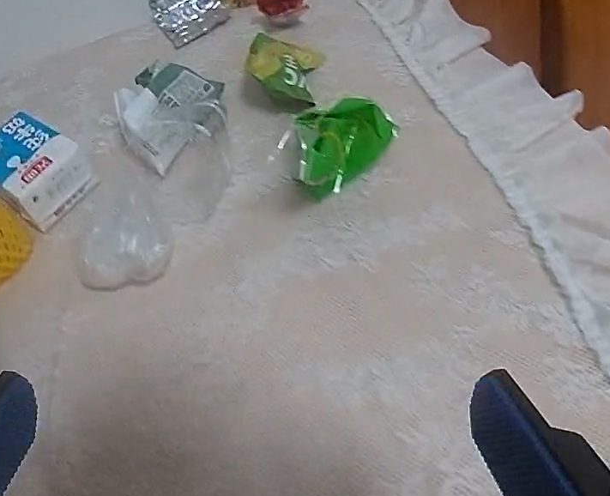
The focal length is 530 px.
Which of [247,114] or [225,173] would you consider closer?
[225,173]

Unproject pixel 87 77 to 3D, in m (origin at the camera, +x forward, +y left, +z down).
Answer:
(0.489, 0.219, -0.174)

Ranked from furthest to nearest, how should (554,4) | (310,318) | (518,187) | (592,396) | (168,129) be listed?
(554,4) → (168,129) → (518,187) → (310,318) → (592,396)

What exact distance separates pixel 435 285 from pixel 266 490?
0.142 metres

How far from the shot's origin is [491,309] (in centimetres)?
27.5

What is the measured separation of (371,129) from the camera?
0.341m

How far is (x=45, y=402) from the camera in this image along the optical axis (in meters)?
0.274

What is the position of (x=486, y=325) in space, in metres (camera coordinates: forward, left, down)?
(0.269, -0.097, 0.041)

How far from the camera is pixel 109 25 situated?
20.94 inches

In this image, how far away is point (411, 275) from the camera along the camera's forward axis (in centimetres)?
29.8

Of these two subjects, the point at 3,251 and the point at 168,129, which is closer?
the point at 3,251

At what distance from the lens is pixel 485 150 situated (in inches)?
13.69

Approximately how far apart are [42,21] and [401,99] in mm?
403

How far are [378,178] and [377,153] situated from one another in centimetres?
1.8

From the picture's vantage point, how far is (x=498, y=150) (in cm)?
34.5

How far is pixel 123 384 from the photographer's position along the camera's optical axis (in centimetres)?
27.8

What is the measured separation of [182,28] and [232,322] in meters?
0.355

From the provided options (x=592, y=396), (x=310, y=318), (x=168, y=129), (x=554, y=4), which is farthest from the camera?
(x=554, y=4)

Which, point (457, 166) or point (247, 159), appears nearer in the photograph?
point (457, 166)

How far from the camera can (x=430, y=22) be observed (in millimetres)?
451

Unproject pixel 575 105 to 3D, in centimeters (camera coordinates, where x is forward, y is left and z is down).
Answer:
(34.1, -19.9, -10.0)

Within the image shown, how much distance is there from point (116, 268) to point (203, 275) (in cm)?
5.4

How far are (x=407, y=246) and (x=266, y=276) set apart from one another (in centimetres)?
8.5
